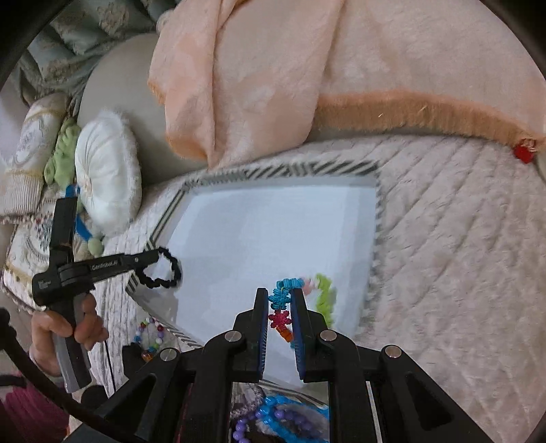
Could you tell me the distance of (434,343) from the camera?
11.9cm

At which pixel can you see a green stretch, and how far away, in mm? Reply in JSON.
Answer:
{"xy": [324, 296], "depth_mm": 183}

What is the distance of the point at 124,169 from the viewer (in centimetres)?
40.6

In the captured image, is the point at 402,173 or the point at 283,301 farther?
the point at 402,173

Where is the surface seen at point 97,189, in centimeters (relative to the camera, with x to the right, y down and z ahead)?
(-49.4, -14.6, 41.8)

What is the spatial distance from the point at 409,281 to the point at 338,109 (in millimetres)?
235

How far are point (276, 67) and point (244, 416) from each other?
396 millimetres

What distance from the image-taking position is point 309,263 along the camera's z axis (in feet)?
0.68

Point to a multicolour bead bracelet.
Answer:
(150, 334)

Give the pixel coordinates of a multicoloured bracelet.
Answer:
[283,307]

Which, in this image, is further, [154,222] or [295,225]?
[154,222]

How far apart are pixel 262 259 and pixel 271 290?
4.0cm

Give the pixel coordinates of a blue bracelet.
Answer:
[290,406]

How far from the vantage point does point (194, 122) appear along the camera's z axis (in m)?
0.33

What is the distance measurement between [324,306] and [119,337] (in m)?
0.36

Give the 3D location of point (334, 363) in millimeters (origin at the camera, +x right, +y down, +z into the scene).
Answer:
(21, 42, 62)

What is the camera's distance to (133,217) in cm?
48.6

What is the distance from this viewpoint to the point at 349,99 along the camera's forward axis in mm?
220

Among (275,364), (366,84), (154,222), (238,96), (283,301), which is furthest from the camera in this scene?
(154,222)

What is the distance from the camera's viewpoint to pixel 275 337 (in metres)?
0.18

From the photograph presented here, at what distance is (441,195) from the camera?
177mm
